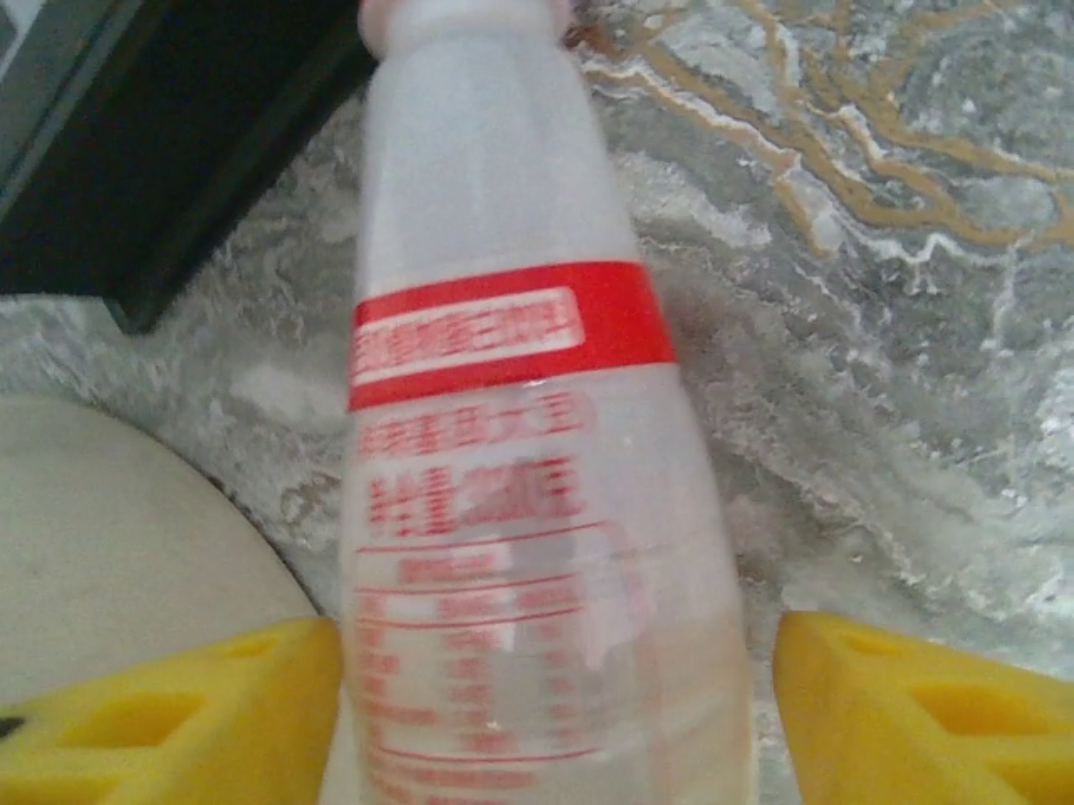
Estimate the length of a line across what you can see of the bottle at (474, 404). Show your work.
Physical size ≈ 4.3 cm
Opposite edges: (350, 407), (688, 399)
Size in the image = √((688 - 350)² + (407 - 399)²) = 338 px
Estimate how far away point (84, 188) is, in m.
0.114
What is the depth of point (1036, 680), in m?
0.068
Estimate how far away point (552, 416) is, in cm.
7.4
